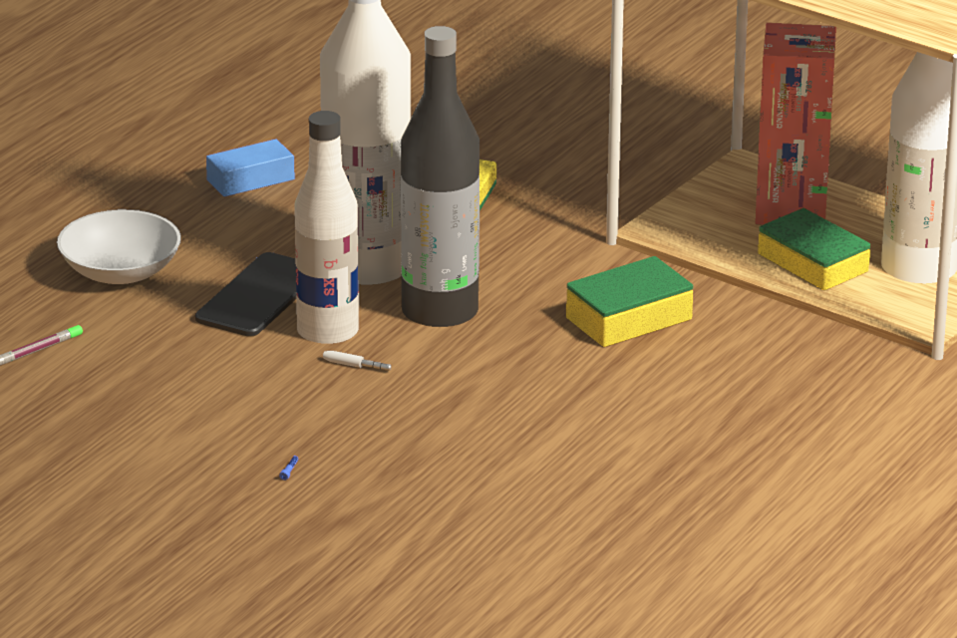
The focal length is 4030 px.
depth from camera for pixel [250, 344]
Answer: around 3.90 m
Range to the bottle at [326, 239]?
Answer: around 3.85 m
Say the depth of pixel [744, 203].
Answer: around 4.13 m
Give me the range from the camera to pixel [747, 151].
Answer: around 4.23 m
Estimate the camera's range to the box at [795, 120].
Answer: around 4.03 m
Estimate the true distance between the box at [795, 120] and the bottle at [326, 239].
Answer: around 0.51 m
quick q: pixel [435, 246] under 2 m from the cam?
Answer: no
